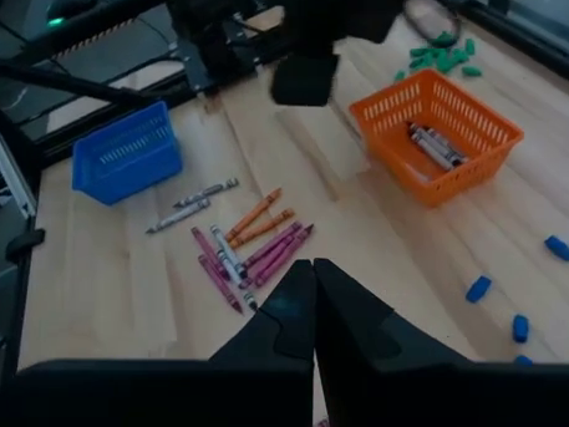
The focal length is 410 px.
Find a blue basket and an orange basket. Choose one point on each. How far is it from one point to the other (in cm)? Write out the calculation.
Blue basket: at (150, 158), depth ≈ 54.6 cm
Orange basket: at (423, 101), depth ≈ 49.7 cm
Difference in the image plane ≈ 35.7 cm
Depth difference = 54.6 - 49.7 = 4.9 cm
Total distance = √(difference in the image plane² + depth difference²) = √(35.7² + 4.9²) = 36.0 cm
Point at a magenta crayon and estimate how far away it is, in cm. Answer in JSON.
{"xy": [296, 227], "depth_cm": 45.5}
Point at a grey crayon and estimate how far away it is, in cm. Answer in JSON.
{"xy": [202, 204], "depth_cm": 52.4}
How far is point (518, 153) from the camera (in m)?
0.434
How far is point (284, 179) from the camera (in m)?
0.513
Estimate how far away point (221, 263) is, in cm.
45.7
